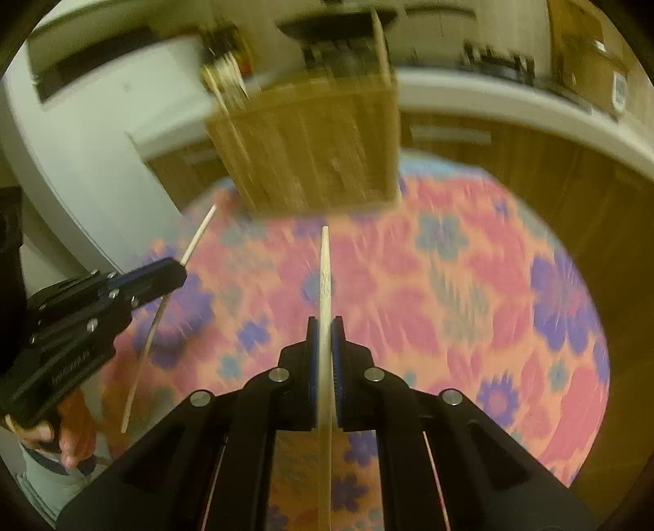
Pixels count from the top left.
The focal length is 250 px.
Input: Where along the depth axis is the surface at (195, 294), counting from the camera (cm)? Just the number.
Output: 25.0
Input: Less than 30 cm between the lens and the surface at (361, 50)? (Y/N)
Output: N
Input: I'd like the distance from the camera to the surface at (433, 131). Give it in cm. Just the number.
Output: 34.2
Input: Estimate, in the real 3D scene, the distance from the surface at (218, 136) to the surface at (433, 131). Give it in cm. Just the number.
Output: 32.6
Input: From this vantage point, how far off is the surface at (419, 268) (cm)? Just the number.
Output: 21.9
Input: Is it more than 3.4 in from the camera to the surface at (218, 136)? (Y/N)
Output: Y
